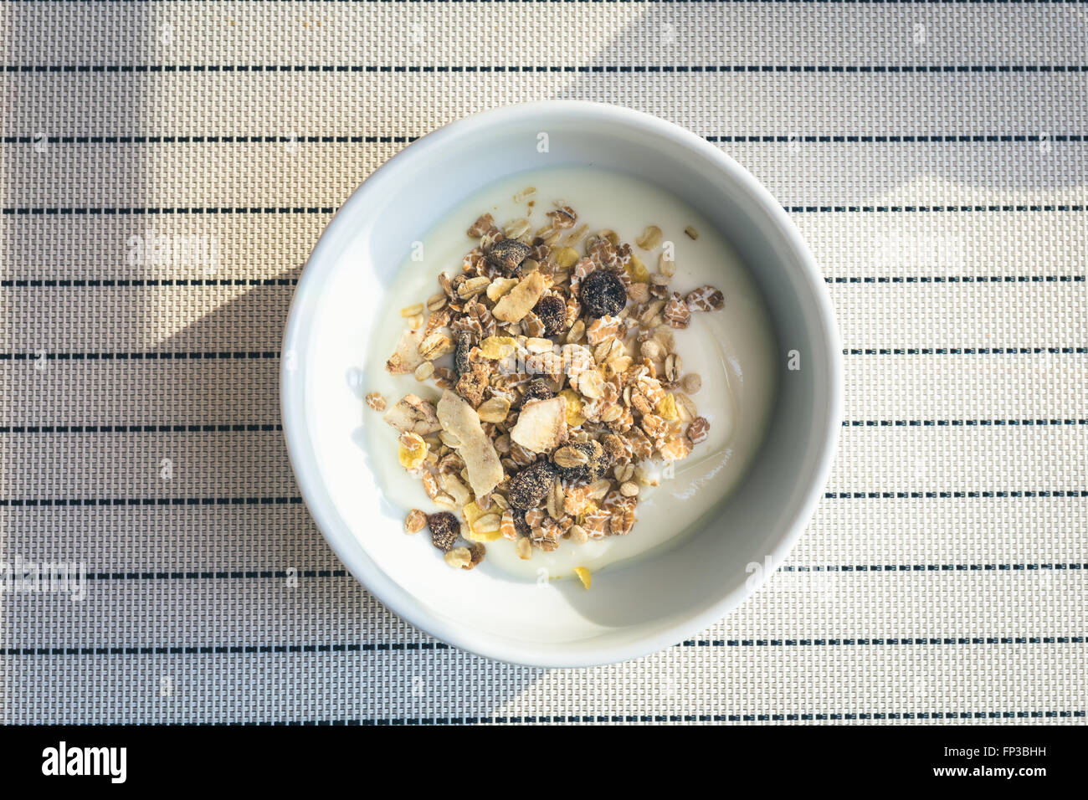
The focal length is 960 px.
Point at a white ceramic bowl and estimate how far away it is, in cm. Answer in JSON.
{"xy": [616, 593], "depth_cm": 25.6}
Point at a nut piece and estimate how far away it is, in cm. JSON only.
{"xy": [471, 443], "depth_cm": 25.1}
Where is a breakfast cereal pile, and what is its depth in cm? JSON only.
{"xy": [546, 386], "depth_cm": 25.3}
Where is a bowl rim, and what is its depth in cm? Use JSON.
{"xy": [310, 466], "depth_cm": 23.2}
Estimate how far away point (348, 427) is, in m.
0.254
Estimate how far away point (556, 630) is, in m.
0.248
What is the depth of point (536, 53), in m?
0.283
